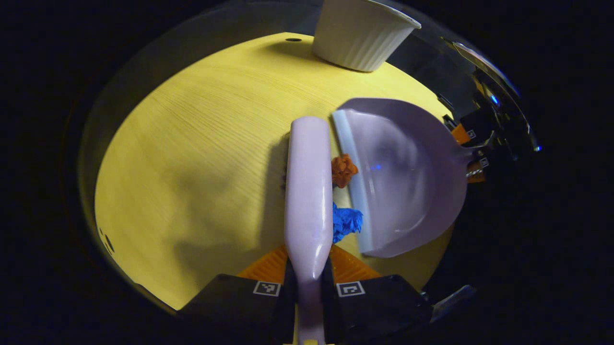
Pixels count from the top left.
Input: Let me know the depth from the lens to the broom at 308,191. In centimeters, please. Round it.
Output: 11
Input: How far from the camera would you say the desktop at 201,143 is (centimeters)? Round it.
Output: 16
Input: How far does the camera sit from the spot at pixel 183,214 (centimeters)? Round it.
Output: 14
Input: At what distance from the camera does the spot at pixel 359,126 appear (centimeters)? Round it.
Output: 19
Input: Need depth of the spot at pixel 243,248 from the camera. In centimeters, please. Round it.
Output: 14
